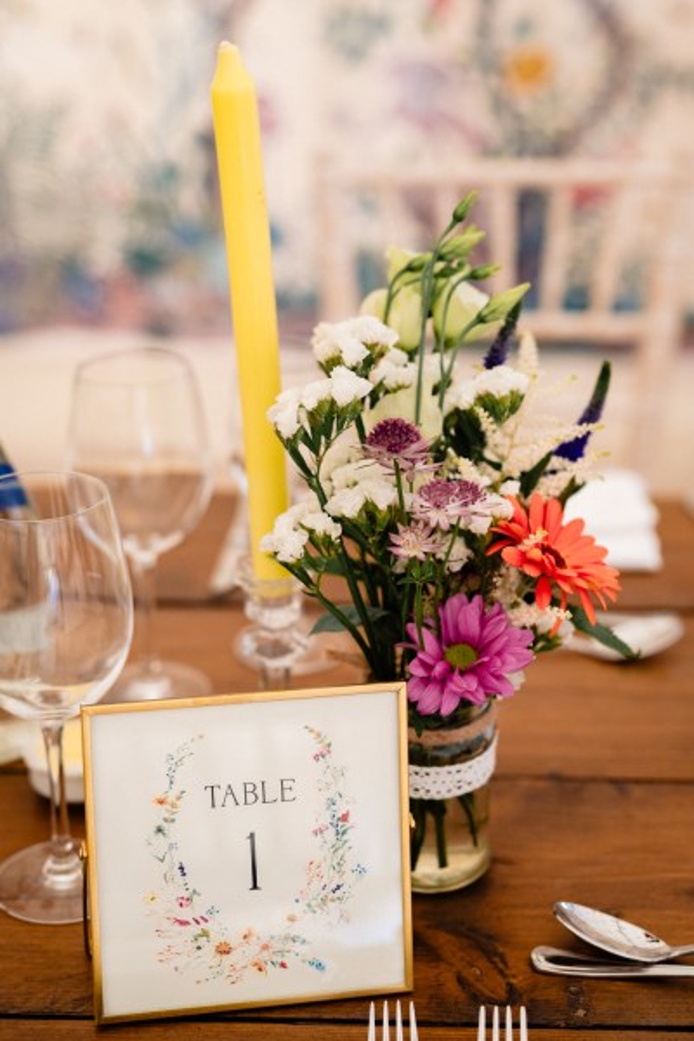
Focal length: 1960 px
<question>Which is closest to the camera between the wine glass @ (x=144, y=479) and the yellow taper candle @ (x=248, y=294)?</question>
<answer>the yellow taper candle</answer>
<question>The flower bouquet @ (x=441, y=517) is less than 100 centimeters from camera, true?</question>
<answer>yes</answer>
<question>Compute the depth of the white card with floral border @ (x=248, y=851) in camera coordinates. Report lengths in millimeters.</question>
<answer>about 908 millimeters</answer>
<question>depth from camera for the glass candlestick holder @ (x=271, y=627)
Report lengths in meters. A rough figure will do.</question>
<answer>about 1.04 meters</answer>
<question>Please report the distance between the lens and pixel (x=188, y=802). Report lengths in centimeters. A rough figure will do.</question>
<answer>about 90 centimeters</answer>
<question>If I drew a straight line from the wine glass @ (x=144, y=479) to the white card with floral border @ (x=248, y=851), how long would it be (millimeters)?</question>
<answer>about 345 millimeters</answer>
